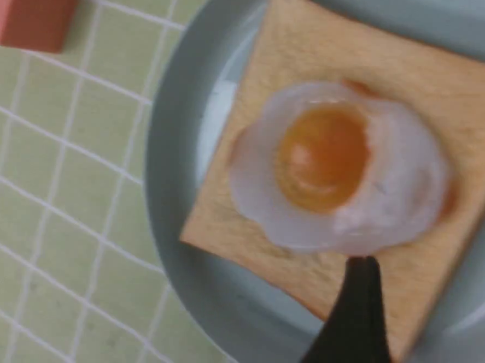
Input: If I stand where the camera is, which way do I move my hand to go from the toast to the egg located at 341,171, left or right?
Output: left
Input: Would a right-to-left scan of this photo reach the egg located at 341,171 before the toast?
Output: no
Input: If you crop this photo from the top edge downward, is the egg located at 341,171 the last of the two to be cut away, compared with the toast?
Output: yes
